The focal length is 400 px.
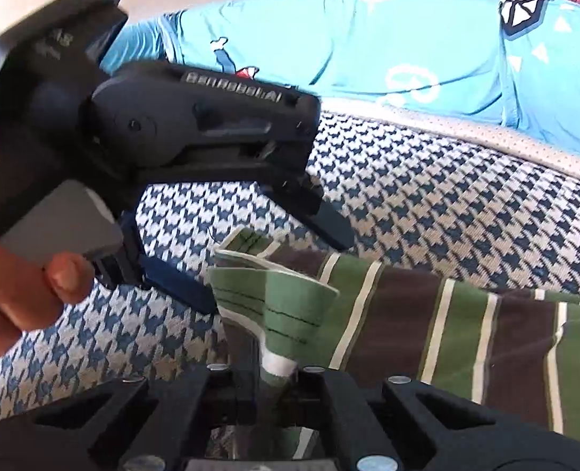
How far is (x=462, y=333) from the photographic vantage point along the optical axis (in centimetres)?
20.2

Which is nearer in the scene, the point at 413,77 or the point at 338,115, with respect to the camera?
the point at 413,77

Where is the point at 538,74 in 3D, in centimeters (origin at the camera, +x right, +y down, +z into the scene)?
(27.3, -17.7, 34.4)

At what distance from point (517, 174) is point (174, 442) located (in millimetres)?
378

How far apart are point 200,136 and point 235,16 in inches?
24.96

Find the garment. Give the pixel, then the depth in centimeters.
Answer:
(523, 355), 17.7 centimeters

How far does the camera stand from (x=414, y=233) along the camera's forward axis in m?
0.289

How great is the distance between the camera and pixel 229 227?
0.333 meters

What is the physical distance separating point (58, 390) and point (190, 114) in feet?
0.608

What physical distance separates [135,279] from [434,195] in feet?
0.804

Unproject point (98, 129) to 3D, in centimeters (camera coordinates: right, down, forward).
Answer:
(-7.5, -4.3, 14.1)

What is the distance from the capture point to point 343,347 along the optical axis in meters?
0.209

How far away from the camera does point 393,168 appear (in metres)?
0.371

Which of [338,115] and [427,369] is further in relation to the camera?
[338,115]

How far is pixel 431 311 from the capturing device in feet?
0.710

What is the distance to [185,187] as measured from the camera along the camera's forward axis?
0.403m

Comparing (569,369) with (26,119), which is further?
(569,369)

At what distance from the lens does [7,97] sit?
4.71 inches
